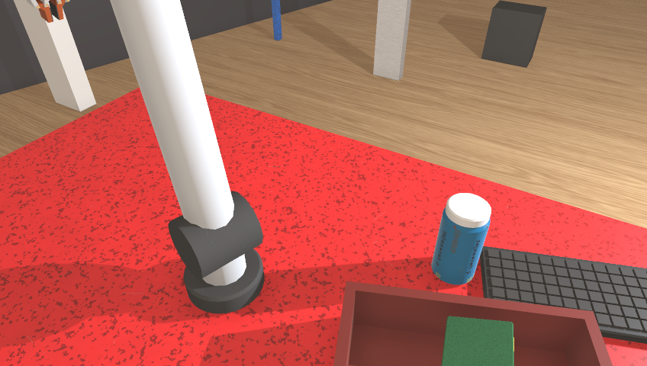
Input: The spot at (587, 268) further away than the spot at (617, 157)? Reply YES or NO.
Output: NO.
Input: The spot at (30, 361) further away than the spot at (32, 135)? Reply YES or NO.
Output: NO.
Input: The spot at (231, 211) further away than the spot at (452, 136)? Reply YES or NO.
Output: NO.
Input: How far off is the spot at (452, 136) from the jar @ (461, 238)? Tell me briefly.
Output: A string stretched from the jar @ (461, 238) to the spot at (452, 136) would measure 160.0 centimeters.
